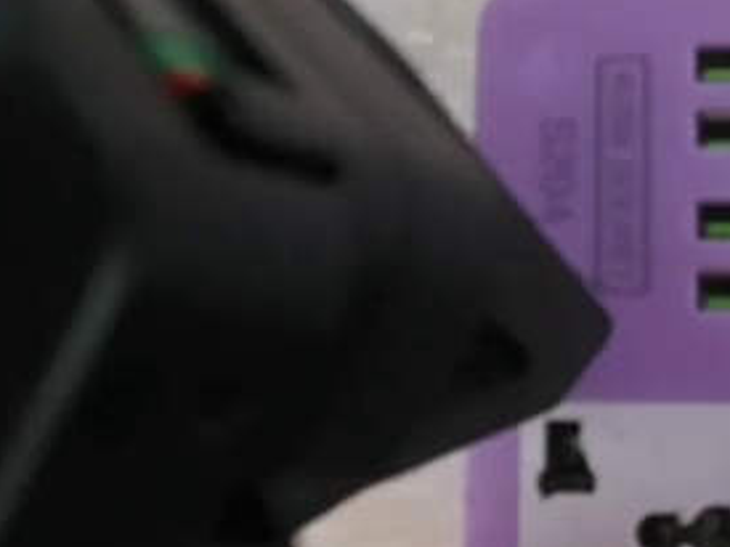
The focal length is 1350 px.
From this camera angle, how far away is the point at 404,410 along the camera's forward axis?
3.10 inches

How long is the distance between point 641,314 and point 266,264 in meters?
0.118

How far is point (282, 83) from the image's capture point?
0.247 ft

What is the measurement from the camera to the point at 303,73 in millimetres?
79

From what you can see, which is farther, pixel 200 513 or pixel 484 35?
pixel 484 35

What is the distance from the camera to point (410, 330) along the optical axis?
74 mm

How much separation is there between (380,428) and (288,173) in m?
0.018

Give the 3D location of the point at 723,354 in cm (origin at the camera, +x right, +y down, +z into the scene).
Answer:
(4.6, 1.0, 16.9)

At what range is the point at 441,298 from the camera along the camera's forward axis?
0.075m

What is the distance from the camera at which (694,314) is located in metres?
0.171

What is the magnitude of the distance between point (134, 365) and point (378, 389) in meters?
0.020

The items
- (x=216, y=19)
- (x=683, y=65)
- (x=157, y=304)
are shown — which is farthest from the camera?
(x=683, y=65)

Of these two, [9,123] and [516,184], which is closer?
[9,123]

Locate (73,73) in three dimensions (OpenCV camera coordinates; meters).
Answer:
(-0.014, -0.010, 0.064)

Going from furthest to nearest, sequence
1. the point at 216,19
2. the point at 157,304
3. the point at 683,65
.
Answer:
the point at 683,65, the point at 216,19, the point at 157,304

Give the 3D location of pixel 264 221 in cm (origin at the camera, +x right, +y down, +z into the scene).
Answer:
(-0.5, -0.2, 6.3)

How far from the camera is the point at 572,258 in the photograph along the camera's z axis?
0.176m

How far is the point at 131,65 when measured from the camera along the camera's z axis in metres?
0.069

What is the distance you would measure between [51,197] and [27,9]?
12 mm

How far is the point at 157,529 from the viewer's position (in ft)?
0.218

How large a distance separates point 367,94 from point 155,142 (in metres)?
0.024

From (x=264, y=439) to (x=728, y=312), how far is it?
0.116m

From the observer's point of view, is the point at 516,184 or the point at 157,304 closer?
the point at 157,304
